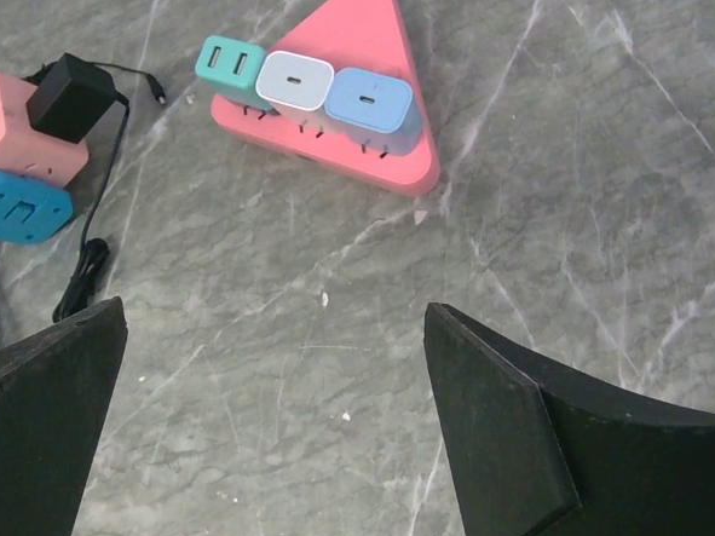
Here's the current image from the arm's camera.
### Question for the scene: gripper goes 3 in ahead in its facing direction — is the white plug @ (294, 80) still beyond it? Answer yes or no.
yes

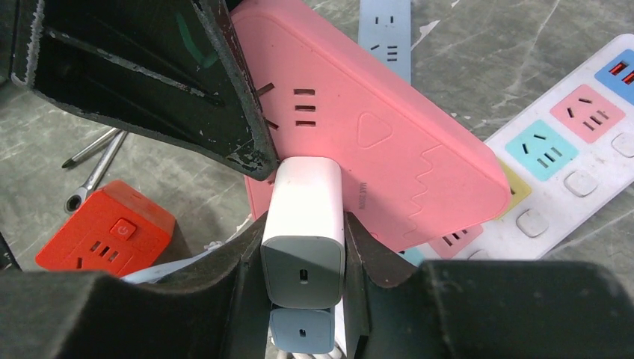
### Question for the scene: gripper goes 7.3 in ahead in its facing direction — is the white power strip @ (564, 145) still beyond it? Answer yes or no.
no

